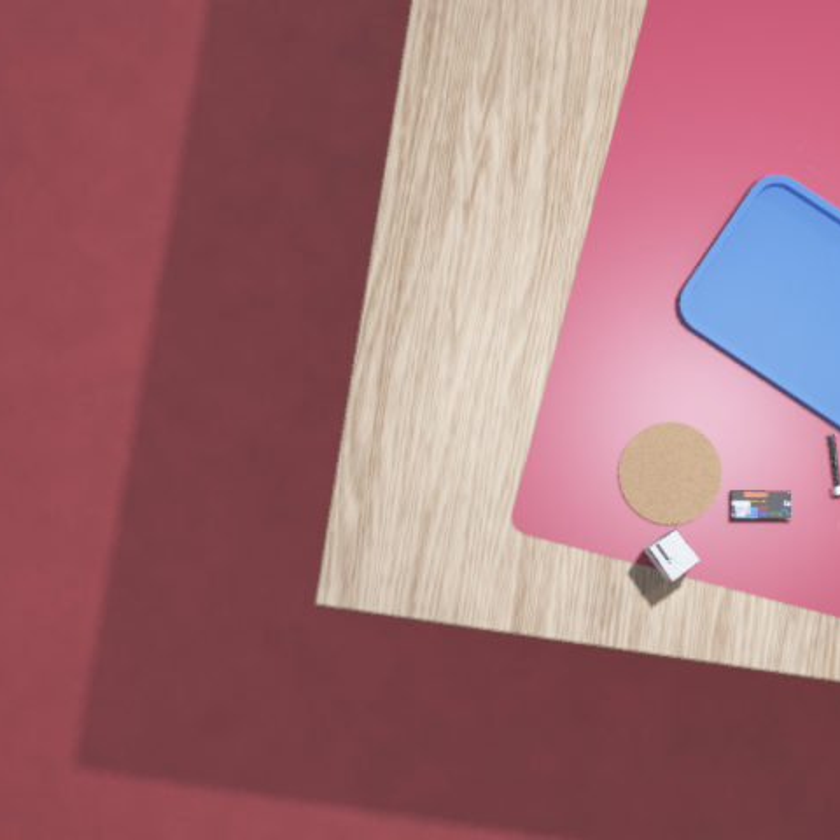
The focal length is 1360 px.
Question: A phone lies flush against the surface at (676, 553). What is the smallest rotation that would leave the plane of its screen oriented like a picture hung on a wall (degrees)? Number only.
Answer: 90

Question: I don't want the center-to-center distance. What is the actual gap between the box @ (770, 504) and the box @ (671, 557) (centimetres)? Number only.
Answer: 5

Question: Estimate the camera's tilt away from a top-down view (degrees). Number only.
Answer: 8

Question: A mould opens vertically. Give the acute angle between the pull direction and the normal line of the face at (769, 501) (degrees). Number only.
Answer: 1

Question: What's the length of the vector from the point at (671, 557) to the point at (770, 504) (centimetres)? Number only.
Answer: 11

